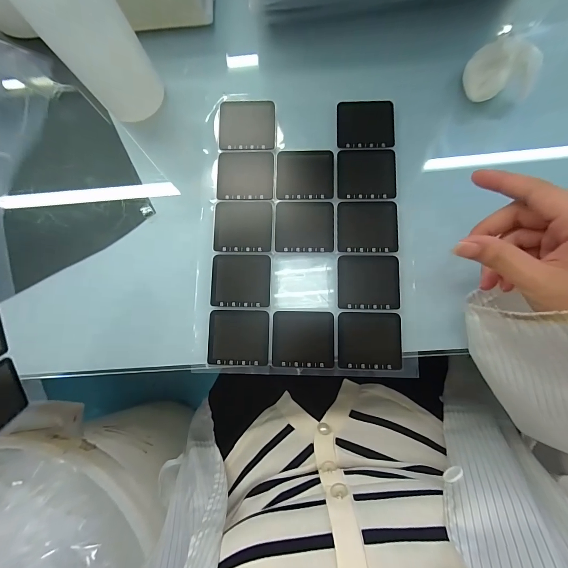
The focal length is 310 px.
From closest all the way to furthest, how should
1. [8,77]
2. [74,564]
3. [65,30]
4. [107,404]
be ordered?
[65,30] < [8,77] < [74,564] < [107,404]

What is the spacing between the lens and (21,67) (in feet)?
1.359

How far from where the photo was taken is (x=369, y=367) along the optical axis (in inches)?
10.85

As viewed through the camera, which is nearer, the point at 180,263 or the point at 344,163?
the point at 344,163

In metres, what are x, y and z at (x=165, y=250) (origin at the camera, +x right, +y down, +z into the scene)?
(-0.163, -0.046, 0.425)

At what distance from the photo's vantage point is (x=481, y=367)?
0.264 m

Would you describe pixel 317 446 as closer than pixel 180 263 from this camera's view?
Yes

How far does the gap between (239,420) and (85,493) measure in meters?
0.373

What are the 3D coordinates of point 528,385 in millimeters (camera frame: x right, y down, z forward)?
(185, 77, 235)

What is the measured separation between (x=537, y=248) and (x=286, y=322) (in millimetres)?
205

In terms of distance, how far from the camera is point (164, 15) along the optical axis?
311 mm

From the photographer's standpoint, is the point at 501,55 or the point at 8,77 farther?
the point at 8,77

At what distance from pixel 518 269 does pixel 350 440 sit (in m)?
0.225

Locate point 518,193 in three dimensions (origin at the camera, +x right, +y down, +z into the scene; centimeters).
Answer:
(16.0, -6.1, 21.1)

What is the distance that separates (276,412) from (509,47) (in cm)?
42.6

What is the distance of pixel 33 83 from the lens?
1.416 ft

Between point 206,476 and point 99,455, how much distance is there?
239mm

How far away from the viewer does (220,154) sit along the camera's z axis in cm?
31.3

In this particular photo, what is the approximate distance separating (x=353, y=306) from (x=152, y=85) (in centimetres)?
29.7

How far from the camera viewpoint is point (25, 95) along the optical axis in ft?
1.410

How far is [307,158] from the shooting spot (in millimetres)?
308

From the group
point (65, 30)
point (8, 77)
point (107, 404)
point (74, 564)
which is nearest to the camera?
point (65, 30)

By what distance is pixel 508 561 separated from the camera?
0.202m
